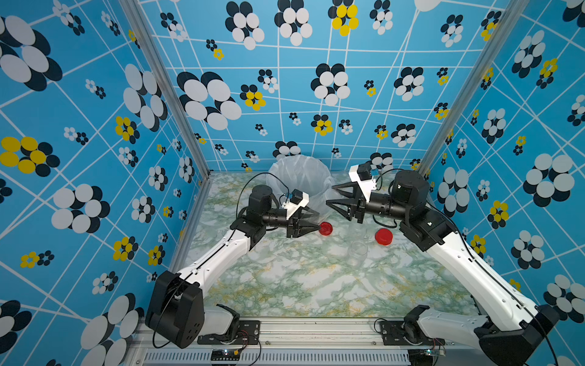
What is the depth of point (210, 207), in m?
1.09
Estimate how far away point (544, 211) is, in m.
0.63
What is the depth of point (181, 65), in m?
0.85
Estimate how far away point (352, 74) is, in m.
0.88
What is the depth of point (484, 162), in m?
0.85
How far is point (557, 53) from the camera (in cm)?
59.8
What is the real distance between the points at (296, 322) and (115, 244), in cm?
63.2
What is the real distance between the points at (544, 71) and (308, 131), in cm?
78.9
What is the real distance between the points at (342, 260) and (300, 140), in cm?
60.0
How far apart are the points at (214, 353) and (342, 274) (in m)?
0.51
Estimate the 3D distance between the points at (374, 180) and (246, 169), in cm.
87.5
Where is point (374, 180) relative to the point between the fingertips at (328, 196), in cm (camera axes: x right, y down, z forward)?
9.7, -3.9, -8.2
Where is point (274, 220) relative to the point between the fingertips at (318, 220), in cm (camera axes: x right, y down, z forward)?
-13.5, -0.4, -4.2
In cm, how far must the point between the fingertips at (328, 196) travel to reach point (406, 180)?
20.1
